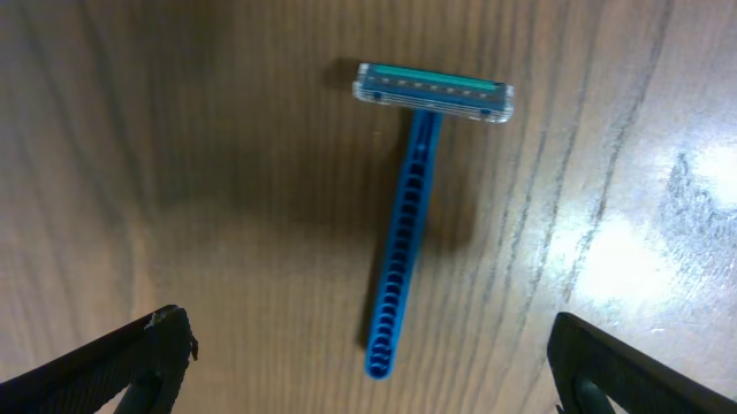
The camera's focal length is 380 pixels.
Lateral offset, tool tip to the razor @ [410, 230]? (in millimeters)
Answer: Right 15 millimeters
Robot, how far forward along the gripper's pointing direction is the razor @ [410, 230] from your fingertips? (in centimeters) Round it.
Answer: 4 centimeters
